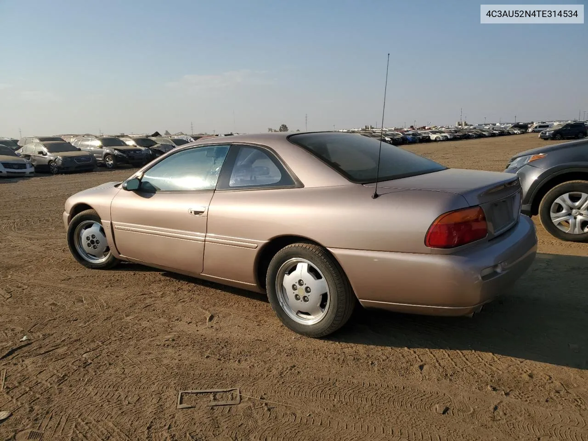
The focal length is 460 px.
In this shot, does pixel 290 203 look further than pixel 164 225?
No

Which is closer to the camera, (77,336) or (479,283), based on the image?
(479,283)

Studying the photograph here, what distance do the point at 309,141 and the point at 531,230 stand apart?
1808 millimetres

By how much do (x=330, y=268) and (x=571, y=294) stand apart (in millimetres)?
2291

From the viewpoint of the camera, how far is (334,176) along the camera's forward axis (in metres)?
3.25

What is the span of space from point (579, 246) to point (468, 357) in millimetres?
3193

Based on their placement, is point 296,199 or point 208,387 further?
point 296,199

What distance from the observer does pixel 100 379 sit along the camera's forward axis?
284 cm

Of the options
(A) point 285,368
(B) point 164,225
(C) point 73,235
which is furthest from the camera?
(C) point 73,235

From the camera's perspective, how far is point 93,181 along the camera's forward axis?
622 inches

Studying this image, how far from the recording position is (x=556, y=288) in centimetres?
405

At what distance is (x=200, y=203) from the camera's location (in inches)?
151

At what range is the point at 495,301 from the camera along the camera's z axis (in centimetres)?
382

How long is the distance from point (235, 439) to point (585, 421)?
1744 mm

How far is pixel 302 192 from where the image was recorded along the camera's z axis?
3.29 m

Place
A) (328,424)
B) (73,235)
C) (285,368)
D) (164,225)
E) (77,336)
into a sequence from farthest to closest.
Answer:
(73,235) → (164,225) → (77,336) → (285,368) → (328,424)

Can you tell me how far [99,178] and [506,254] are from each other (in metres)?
16.9

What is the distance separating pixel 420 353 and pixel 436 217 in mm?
968

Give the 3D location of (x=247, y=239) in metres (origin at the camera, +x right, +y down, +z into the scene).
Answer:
(-0.35, 0.14, 3.50)

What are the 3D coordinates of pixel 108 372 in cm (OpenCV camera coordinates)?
(-118, 97, 292)

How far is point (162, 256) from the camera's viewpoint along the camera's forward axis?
13.8ft

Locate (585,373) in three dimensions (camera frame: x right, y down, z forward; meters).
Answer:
(1.73, 0.91, 2.73)

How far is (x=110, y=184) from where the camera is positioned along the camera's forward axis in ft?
16.8
